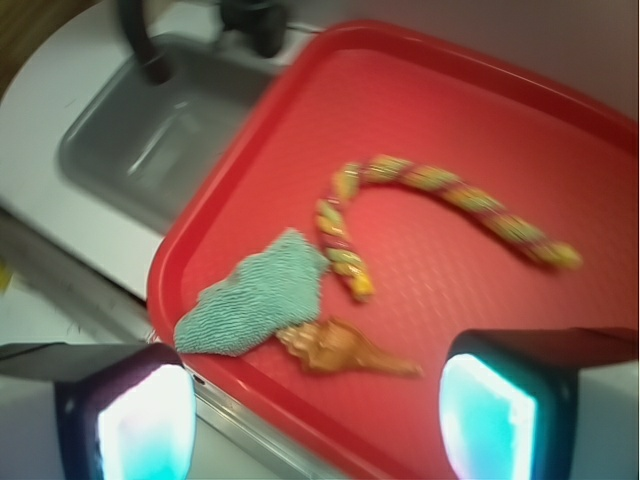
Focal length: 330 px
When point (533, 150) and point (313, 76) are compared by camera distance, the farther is point (313, 76).
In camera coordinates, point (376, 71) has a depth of 30.3 centimeters.
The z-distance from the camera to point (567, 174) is 25.4 centimeters.
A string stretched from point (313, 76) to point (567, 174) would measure 23.6 centimeters.
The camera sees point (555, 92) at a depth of 25.9 centimeters.
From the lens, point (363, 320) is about 23.1 centimeters away.
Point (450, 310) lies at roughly 22.8 centimeters from the camera.
